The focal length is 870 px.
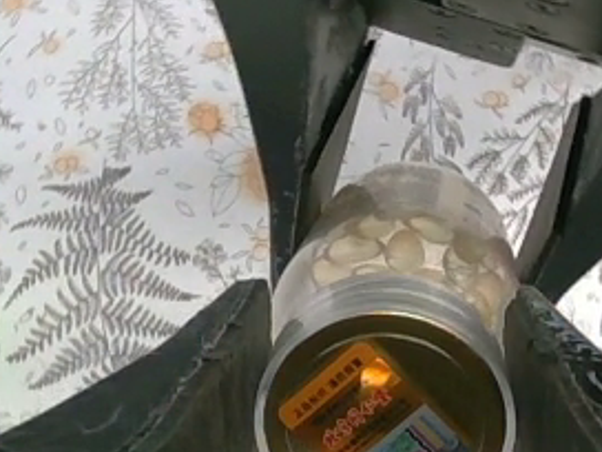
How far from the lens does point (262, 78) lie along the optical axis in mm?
174

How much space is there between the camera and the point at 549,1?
0.478ft

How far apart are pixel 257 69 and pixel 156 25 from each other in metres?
0.38

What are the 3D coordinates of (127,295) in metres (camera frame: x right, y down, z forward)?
(-0.091, 0.037, 0.473)

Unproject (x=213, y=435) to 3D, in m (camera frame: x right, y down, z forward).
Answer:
(-0.010, 0.024, 0.103)

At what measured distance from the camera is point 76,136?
1.663 feet

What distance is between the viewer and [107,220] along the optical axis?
0.49 meters

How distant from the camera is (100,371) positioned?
1.510 feet

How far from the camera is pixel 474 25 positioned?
18.4 centimetres

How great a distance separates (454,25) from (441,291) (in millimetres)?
77

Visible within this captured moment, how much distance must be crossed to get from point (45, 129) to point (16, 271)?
0.277 feet

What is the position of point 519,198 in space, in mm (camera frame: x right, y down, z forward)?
(122, -15, 471)

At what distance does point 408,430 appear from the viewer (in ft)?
0.43

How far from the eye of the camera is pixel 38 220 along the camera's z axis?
491mm

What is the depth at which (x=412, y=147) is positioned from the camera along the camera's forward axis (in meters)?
0.49

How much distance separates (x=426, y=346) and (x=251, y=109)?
0.07 metres

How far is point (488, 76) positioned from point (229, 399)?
41.9cm
